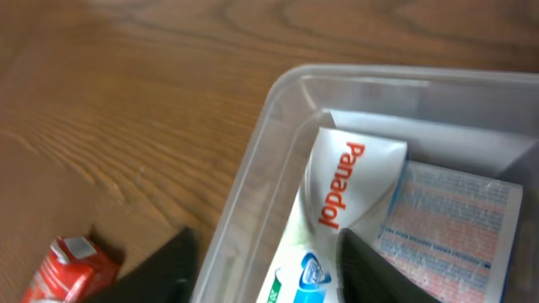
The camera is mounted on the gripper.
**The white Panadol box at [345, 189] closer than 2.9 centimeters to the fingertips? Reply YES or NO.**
NO

